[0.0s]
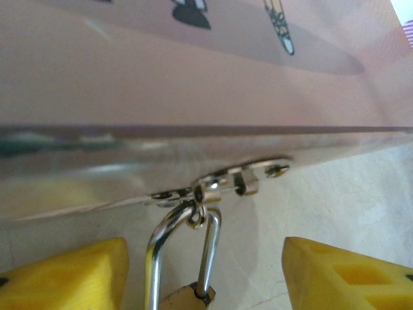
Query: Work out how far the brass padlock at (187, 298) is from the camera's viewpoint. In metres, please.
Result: ~0.088 metres
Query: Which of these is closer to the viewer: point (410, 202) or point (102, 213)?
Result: point (102, 213)
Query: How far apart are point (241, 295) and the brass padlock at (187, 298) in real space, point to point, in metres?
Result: ~0.049 metres
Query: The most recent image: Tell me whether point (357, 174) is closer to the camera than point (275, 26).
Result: no
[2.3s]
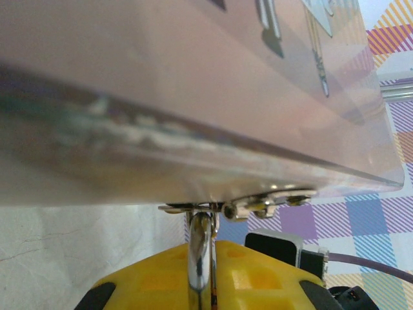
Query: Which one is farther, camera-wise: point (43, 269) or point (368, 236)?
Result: point (368, 236)
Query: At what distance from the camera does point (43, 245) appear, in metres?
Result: ~0.160 metres
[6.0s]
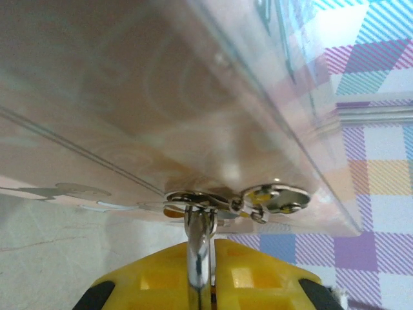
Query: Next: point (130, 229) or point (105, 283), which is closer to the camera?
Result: point (105, 283)
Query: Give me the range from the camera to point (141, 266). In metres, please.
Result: ~0.069 metres
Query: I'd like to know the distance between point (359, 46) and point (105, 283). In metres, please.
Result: ~0.550 metres
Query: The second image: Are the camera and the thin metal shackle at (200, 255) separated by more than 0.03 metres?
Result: yes
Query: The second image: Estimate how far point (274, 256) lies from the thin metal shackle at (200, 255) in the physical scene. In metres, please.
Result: ~0.149 metres
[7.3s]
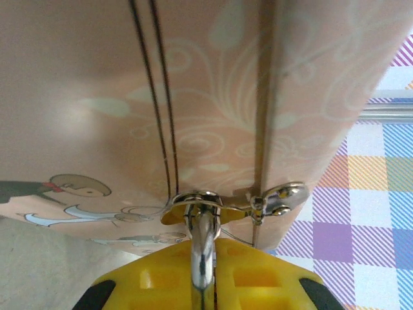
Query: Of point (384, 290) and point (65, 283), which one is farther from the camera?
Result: point (384, 290)
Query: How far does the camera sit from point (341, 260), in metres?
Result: ~0.594 metres
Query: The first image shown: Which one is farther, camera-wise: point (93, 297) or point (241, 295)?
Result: point (241, 295)
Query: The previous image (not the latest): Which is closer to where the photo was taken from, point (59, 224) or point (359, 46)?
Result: point (59, 224)
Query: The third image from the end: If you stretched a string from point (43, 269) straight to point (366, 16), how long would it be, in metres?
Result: ~0.597 metres
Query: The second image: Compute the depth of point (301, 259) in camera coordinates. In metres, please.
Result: ~0.190 metres
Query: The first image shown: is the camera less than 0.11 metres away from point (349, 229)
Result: no
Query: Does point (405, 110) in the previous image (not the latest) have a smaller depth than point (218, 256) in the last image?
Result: no
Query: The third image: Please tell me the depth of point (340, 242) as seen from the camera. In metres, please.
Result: ~0.605 metres
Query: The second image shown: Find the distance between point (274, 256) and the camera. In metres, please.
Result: ~0.194 metres
